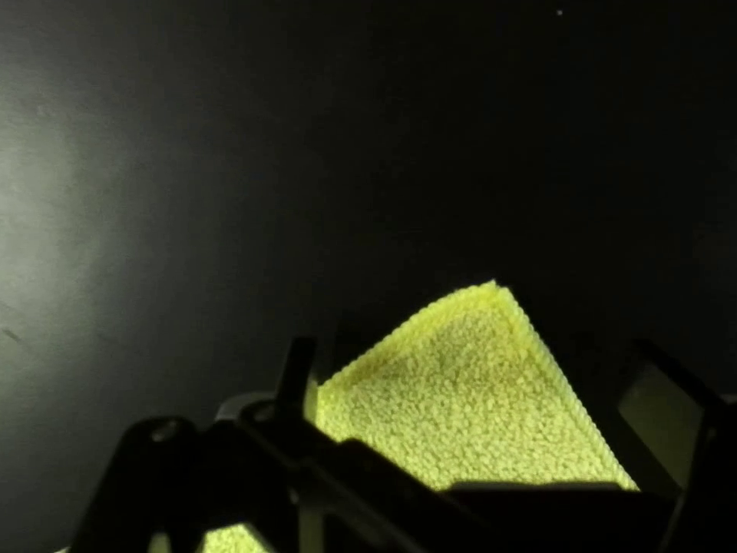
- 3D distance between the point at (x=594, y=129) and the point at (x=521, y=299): 5 cm
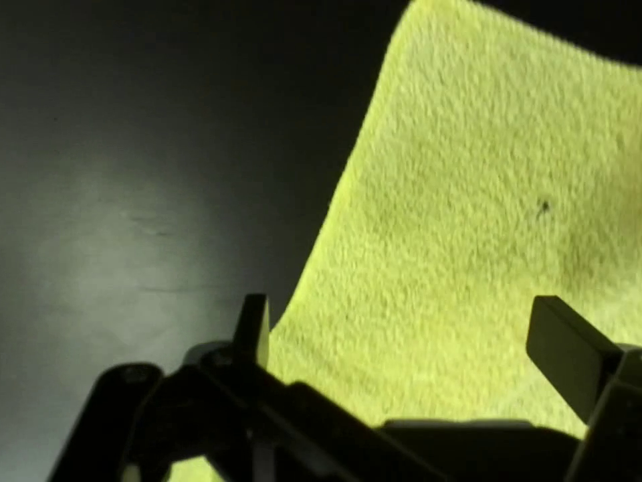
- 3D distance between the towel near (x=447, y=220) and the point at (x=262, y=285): 9 cm
